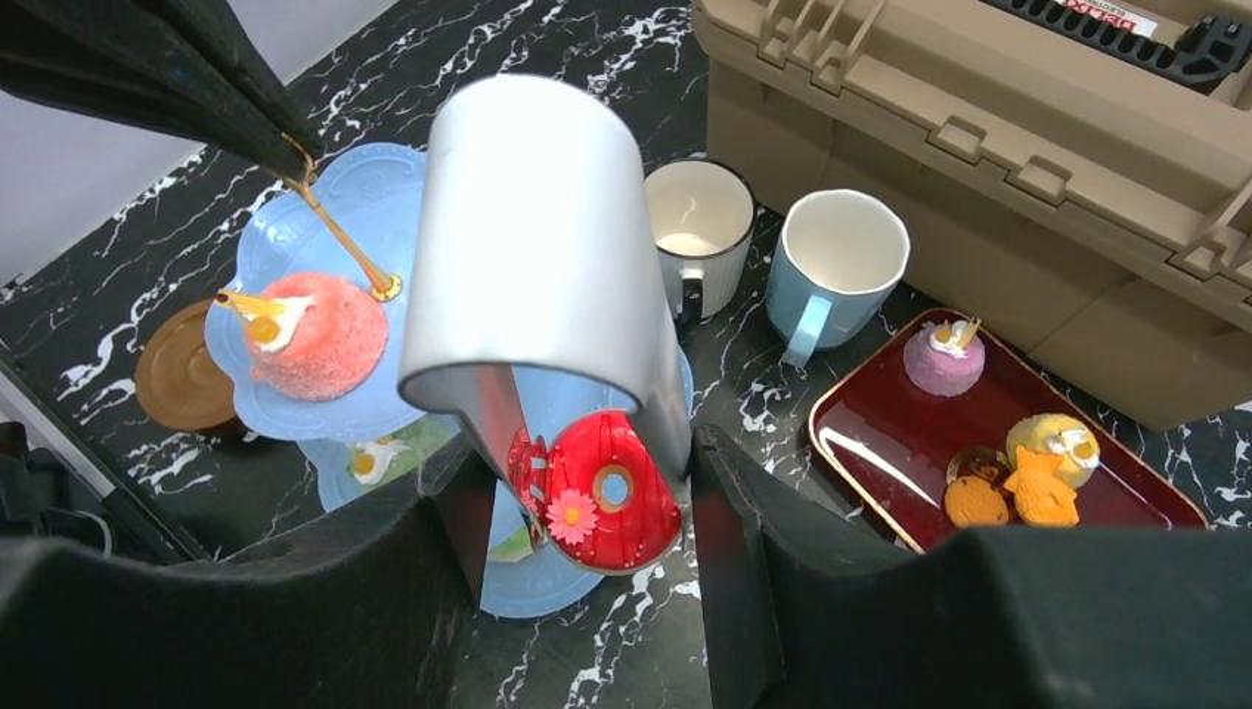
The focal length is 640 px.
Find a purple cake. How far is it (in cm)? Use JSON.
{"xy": [942, 359], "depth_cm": 46.5}
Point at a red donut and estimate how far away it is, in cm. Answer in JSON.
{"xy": [606, 488], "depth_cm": 26.2}
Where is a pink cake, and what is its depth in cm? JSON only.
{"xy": [318, 337], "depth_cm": 25.1}
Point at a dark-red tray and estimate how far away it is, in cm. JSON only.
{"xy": [886, 429], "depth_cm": 47.2}
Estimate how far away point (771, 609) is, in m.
0.067
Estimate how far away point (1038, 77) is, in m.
0.332
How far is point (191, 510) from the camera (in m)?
0.463
